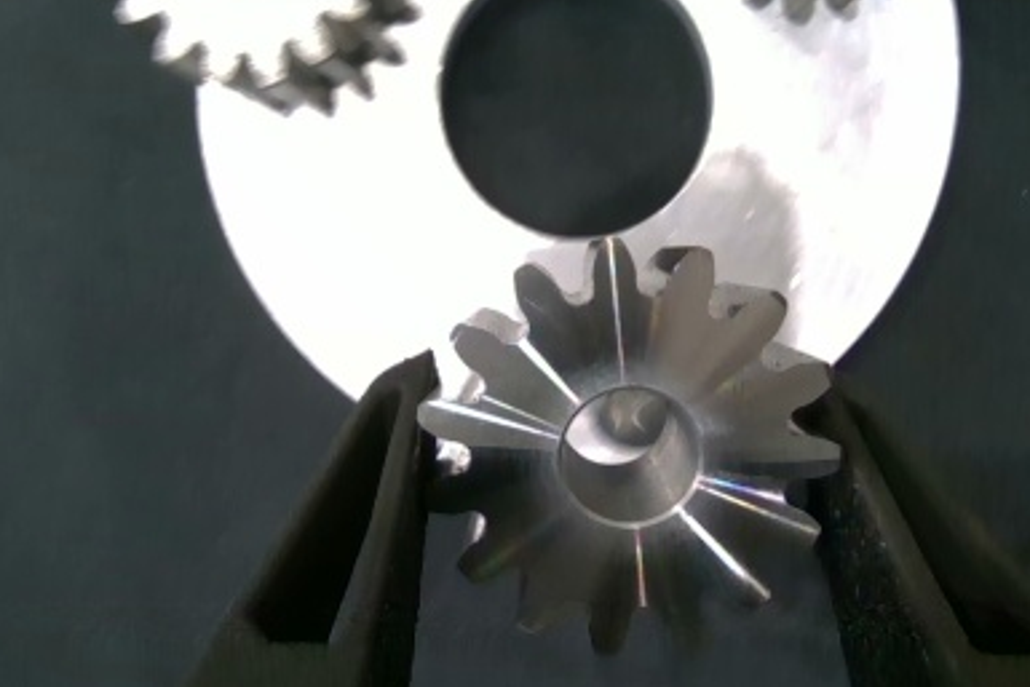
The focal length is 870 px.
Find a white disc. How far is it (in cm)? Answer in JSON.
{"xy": [373, 244], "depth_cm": 16.7}
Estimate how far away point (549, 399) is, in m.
0.10
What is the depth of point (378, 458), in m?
0.10
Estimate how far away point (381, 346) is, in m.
0.17
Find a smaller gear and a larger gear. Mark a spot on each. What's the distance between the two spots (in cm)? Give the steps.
Smaller gear: at (271, 4), depth ~ 13.2 cm
Larger gear: at (659, 479), depth ~ 10.0 cm
Offset across the image ~ 8.9 cm
Depth offset = 13.2 - 10.0 = 3.2 cm
Distance = sqrt(offset across the image**2 + depth offset**2) = sqrt(8.9**2 + 3.2**2) = 9.5 cm
